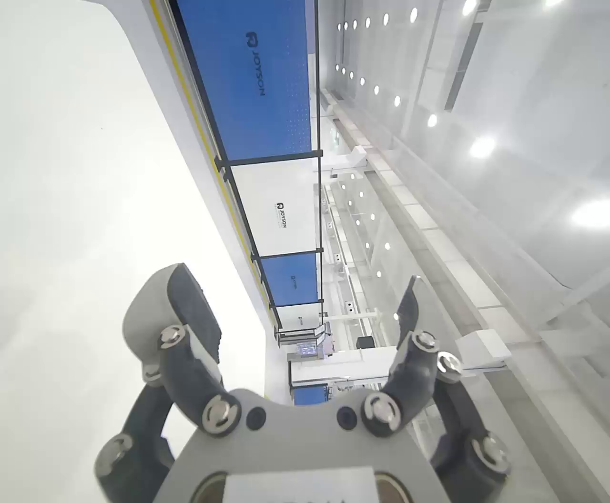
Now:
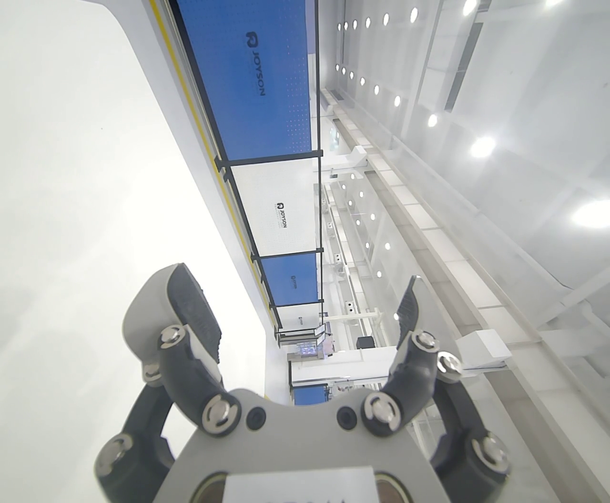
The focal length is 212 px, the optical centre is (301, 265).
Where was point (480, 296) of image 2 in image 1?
[480, 296]
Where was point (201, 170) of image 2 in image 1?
[201, 170]
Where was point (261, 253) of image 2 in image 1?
[261, 253]
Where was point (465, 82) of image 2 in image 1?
[465, 82]
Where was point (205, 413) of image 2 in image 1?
on the gripper
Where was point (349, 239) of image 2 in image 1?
[348, 239]
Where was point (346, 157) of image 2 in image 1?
[346, 157]
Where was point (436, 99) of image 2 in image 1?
[436, 99]
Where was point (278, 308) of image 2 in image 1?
[278, 308]
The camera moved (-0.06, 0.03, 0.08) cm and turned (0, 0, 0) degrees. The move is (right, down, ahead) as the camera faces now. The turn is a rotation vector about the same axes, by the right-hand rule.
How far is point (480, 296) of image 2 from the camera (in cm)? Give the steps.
Match in image 1: (480, 296)
Lens distortion: small
With the camera's turn undone = (480, 296) rotated by (0, 0, 0) degrees = (480, 296)
Shift in x = 480 − 480 = 0 px, too small to triangulate
Estimated depth ≈ 343.6 cm
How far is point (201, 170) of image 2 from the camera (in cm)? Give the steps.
Match in image 1: (201, 170)
Lens distortion: small
With the camera's turn undone = (201, 170) rotated by (0, 0, 0) degrees = (201, 170)
Shift in x = 201 − 201 = 0 px, too small to triangulate
Estimated depth ≈ 185.1 cm
